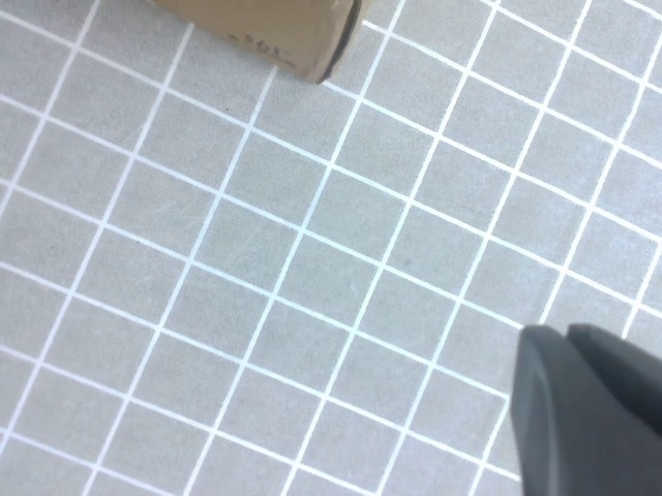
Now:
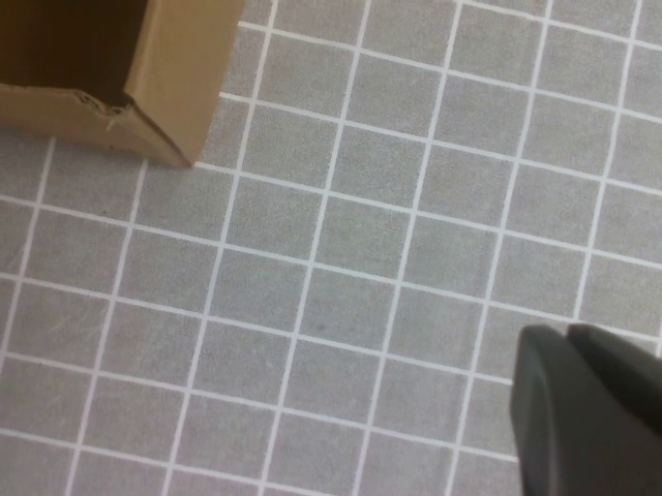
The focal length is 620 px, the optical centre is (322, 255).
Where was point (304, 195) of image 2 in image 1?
[417, 134]
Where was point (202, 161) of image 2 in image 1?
[328, 81]
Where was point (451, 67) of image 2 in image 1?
[576, 44]
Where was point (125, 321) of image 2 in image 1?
[227, 218]
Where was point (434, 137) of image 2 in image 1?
[548, 106]
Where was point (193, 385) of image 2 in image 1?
[279, 292]
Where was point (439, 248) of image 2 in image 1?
[531, 211]
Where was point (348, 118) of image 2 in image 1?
[473, 69]
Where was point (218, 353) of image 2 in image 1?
[308, 267]
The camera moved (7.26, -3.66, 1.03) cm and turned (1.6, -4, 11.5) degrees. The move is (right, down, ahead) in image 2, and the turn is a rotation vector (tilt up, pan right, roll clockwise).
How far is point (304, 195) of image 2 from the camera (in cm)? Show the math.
Same point in image 1: (417, 134)
Lens distortion: small
With the camera's turn undone = (417, 134) rotated by (-1.6, 4, -11.5) degrees = (436, 130)
Shift in x = 436 − 304 = 132 px
Pixels from centre = 436 − 322 = 114 px
Depth = (focal length × move right − pixels from centre × move ahead) / shift = (620 × 7.26 − 114 × 1.03) / 132 = (4501.2 − 117.42) / 132 = 4383.78 / 132 = 33.2 cm
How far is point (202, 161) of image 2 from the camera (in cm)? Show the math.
Same point in image 1: (328, 81)
Lens distortion: small
With the camera's turn undone = (328, 81) rotated by (-1.6, 4, -11.5) degrees = (338, 97)
Shift in x = 338 − 202 = 136 px
Pixels from centre = 338 − 322 = 16 px
Depth = (focal length × move right − pixels from centre × move ahead) / shift = (620 × 7.26 − 16 × 1.03) / 136 = (4501.2 − 16.48) / 136 = 4484.72 / 136 = 33.0 cm
